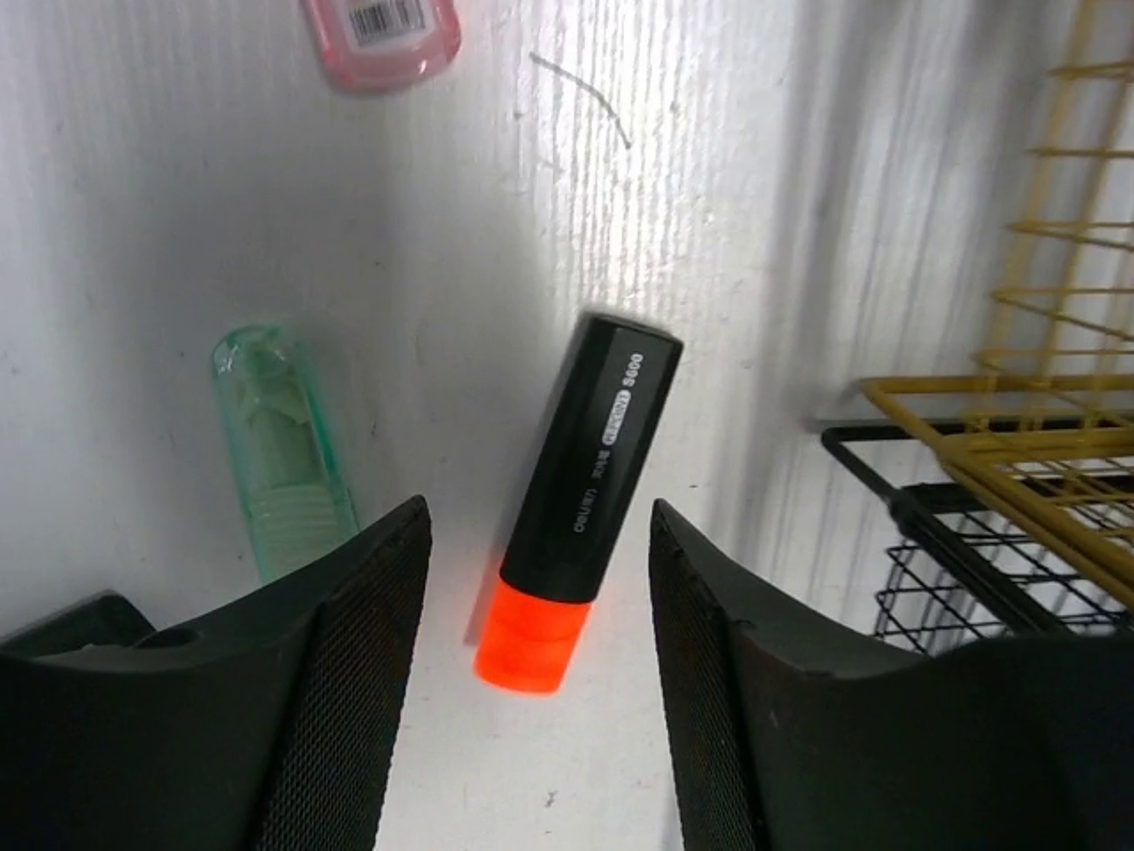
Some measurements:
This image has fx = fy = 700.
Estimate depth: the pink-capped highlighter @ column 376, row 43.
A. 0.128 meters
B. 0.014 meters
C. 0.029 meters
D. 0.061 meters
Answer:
A
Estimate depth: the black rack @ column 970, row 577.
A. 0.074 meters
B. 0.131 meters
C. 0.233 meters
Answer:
B
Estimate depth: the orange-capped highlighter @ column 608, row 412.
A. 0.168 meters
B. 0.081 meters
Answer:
A
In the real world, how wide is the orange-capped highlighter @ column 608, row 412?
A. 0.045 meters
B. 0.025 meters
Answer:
B
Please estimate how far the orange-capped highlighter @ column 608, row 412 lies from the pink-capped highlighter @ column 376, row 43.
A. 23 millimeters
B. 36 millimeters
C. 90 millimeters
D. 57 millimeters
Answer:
C
